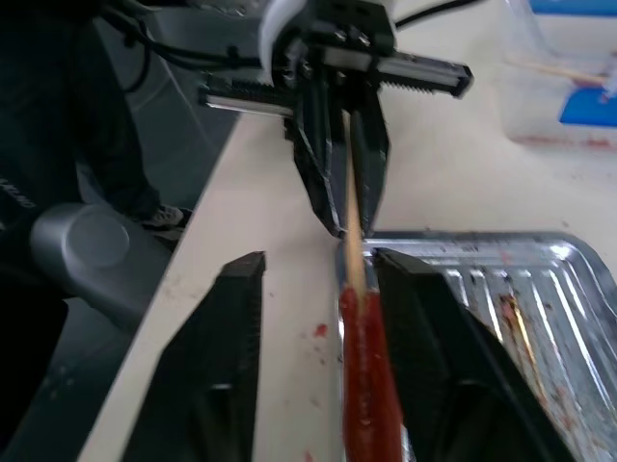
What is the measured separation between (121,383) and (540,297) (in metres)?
0.21

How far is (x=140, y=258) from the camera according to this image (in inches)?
15.13

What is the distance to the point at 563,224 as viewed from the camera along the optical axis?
0.22 metres

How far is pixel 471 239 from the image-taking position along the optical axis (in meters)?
0.21

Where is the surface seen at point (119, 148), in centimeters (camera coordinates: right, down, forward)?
(-44.6, -19.6, 91.5)

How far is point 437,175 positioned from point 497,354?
0.679ft

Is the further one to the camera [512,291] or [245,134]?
[245,134]

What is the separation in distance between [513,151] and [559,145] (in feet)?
0.10

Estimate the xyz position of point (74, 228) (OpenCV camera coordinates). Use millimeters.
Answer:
(-209, -1, 345)

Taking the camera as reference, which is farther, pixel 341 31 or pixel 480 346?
pixel 341 31

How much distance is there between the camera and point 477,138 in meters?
0.28

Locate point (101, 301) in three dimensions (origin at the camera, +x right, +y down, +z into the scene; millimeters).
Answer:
(-195, 70, 365)

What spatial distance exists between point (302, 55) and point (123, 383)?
166 mm

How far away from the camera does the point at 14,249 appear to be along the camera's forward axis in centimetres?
36.9

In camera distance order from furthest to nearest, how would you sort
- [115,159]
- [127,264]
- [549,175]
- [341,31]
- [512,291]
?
[115,159], [127,264], [549,175], [512,291], [341,31]

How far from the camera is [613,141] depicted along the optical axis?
245mm

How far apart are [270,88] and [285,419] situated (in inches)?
5.73

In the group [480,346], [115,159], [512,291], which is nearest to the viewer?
[480,346]

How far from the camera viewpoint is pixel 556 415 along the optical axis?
0.16 metres

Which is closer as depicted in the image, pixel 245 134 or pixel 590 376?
pixel 590 376

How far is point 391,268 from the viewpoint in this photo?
0.277ft

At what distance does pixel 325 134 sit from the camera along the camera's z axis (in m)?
0.14

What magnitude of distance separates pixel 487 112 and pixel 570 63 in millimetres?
80
